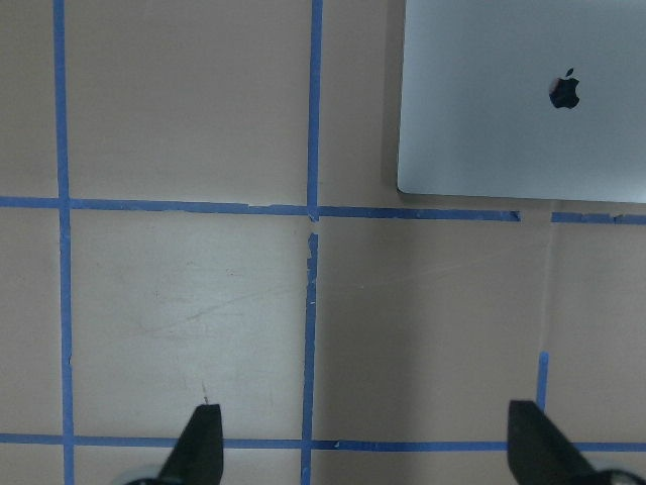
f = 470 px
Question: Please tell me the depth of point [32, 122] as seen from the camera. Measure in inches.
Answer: about 17 inches

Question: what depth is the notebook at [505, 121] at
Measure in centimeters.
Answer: about 45 centimeters

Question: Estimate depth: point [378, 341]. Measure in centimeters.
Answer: about 48 centimeters

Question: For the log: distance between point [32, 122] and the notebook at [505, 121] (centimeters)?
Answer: about 45 centimeters

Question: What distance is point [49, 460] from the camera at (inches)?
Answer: about 19 inches

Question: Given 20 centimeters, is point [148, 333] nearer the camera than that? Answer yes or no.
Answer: no

